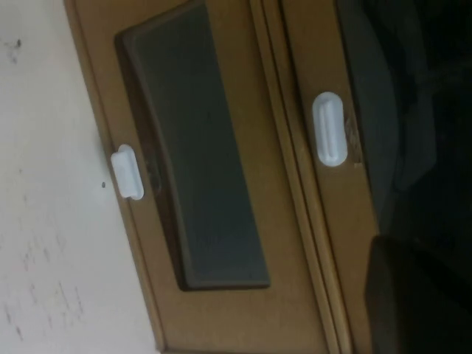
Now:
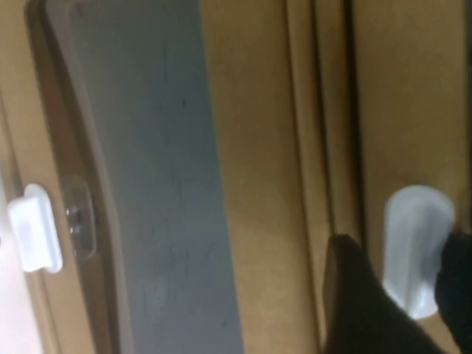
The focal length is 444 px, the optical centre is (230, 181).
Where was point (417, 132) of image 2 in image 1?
[321, 66]
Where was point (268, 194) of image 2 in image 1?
[256, 115]
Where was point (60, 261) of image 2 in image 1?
[143, 191]
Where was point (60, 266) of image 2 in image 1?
[142, 194]
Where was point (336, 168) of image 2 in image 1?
[287, 93]
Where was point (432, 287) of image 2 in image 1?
[341, 143]
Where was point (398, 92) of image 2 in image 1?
[309, 49]
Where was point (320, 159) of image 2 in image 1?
[279, 91]
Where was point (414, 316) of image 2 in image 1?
[335, 162]
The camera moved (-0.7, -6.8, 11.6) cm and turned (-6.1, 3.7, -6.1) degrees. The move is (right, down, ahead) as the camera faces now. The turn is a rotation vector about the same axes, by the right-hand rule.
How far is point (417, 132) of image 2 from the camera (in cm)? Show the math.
In image 1: (321, 66)
Lens distortion: small
With the camera's turn undone = (321, 66) rotated by (6.1, -3.7, 6.1) degrees = (308, 25)
Parallax in x = 308 − 417 = -109 px
Pixels from centre = 308 − 230 = 78 px
Depth = (focal length × move right − pixels from centre × move ahead) ÷ parallax = (444 × (-0.7) − 78 × 11.6) ÷ (-109) = (-310.8 − 904.8) ÷ (-109) = -1215.6 ÷ (-109) = 11.2 cm
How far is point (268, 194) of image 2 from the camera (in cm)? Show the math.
In image 1: (256, 115)
Lens distortion: small
With the camera's turn undone = (256, 115) rotated by (6.1, -3.7, 6.1) degrees = (237, 68)
Parallax in y = 68 − 194 = -126 px
Pixels from centre = 68 − 181 = -113 px
Depth = (focal length × move down − pixels from centre × move ahead) ÷ parallax = (444 × (-6.8) − (-113) × 11.6) ÷ (-126) = (-3019.2 − (-1310.8)) ÷ (-126) = -1708.4 ÷ (-126) = 13.6 cm
